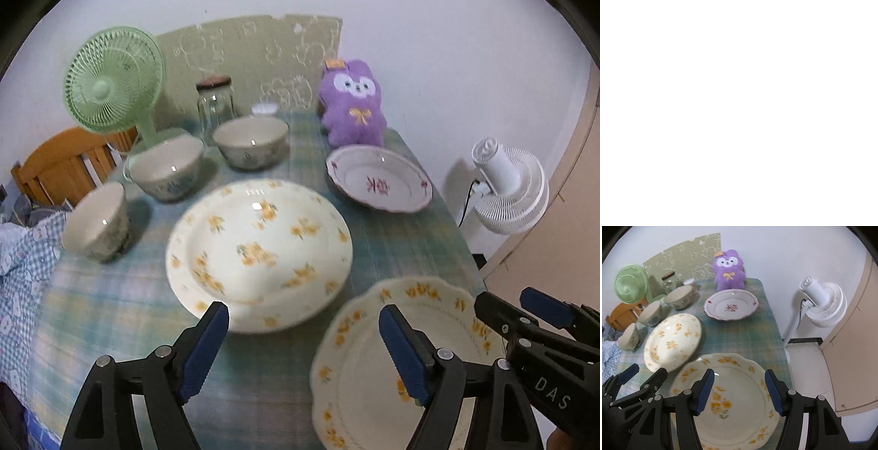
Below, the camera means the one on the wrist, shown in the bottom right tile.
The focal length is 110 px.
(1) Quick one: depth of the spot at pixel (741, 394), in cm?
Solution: ~20.2 cm
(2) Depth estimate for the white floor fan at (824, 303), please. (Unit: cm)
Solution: ~37.9 cm
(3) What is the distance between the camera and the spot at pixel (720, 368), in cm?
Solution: ~22.3 cm
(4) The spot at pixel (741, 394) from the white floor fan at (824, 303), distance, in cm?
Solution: ~55.6 cm
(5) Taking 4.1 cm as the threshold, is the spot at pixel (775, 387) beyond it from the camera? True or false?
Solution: true
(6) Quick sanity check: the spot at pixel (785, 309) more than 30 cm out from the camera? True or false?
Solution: true
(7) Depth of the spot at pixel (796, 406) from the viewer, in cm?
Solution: ~5.6 cm
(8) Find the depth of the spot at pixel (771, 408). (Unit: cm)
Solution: ~16.4 cm
